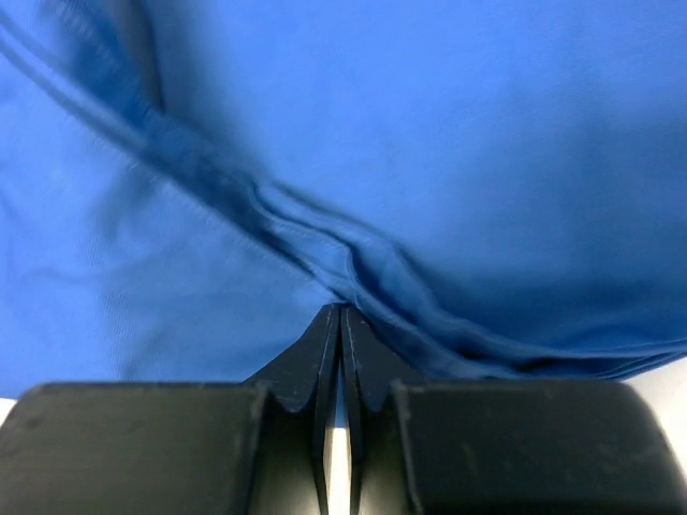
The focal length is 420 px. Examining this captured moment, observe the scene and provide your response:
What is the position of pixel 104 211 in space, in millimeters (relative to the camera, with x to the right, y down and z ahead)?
(-82, -15, 145)

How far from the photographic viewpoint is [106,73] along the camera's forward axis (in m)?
0.14

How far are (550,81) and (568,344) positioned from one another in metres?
0.08

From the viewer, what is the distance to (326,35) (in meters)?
0.14

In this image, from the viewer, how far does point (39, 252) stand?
6.22 inches

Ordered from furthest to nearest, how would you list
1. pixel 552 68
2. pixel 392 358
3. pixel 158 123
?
pixel 158 123 > pixel 552 68 > pixel 392 358

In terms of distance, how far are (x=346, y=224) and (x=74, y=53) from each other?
101 mm

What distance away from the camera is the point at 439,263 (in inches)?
5.61

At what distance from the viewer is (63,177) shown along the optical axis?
0.473 ft

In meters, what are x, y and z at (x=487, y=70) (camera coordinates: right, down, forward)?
(0.045, -0.057, 0.129)

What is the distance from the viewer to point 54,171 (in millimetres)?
144

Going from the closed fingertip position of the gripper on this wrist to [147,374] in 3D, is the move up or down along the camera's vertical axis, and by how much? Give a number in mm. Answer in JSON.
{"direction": "down", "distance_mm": 26}

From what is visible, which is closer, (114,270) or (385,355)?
(385,355)

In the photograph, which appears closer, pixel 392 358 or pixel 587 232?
pixel 392 358

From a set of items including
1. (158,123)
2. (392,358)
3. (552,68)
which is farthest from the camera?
(158,123)

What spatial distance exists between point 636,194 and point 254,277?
0.408 ft

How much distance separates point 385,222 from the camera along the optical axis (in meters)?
0.15

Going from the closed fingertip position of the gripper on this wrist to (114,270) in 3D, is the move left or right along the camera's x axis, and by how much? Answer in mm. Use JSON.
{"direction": "left", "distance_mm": 79}

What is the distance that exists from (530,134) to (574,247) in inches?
1.48

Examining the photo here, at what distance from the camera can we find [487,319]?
0.14 m

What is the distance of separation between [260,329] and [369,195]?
0.06m

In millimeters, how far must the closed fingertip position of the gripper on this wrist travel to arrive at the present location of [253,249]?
35

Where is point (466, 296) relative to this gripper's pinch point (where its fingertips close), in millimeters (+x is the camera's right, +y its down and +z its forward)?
(45, -5, -8)

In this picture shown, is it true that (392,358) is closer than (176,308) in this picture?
Yes

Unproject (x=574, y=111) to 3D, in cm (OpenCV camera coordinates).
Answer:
(6.9, -4.3, 12.4)

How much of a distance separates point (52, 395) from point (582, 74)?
14.3 cm

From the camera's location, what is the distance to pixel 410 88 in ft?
0.45
